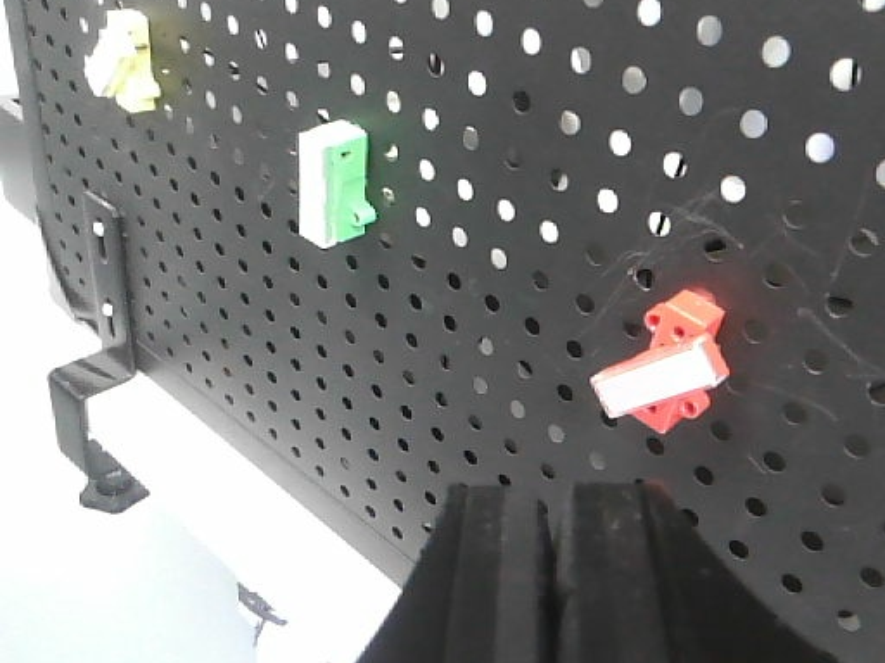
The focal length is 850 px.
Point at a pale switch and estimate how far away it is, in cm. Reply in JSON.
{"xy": [127, 64], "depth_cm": 32.7}
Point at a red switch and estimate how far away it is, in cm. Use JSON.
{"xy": [666, 370], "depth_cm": 21.5}
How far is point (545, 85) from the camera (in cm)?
22.9
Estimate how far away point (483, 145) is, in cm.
24.9
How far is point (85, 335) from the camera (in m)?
0.467
